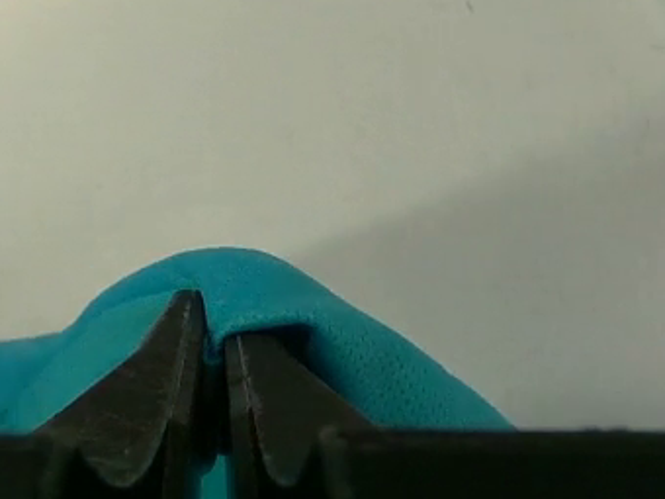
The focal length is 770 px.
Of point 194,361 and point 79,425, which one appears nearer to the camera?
point 79,425

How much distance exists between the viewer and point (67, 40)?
1.906ft

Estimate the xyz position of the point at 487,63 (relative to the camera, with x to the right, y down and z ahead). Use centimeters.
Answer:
(9.4, -11.4, 48.5)

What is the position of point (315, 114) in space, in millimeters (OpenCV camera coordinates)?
(-11, -87, 500)

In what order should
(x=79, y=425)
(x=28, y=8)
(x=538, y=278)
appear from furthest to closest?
1. (x=28, y=8)
2. (x=538, y=278)
3. (x=79, y=425)

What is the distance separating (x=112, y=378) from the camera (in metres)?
0.096

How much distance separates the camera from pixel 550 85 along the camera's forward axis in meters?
0.469

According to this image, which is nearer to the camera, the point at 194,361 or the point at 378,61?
the point at 194,361

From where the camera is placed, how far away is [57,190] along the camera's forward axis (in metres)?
0.527

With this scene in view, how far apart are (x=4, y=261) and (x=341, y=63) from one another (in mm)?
269

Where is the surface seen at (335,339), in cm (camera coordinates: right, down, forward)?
(0.0, 1.5, 13.6)

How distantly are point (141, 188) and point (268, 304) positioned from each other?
39.7 cm

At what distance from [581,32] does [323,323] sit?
400 millimetres

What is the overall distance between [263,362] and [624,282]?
351mm

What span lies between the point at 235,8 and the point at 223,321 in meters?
0.466

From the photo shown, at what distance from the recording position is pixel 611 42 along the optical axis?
471 millimetres

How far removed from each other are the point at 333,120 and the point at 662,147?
7.32 inches

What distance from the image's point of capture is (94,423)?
0.266ft

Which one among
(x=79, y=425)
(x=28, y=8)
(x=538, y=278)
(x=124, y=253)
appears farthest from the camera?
(x=28, y=8)

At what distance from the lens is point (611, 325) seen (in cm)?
41.1

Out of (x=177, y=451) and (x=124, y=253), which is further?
(x=124, y=253)

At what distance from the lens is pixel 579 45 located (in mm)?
475

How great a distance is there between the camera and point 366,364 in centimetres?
13.7
